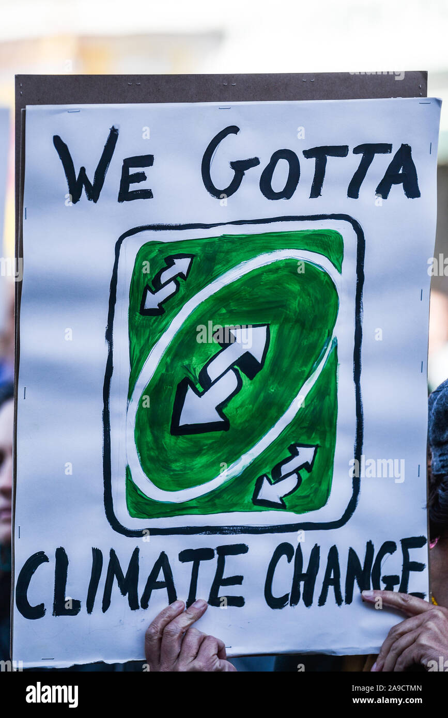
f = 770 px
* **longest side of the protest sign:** 0.620 m
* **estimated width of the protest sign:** 0.441 m
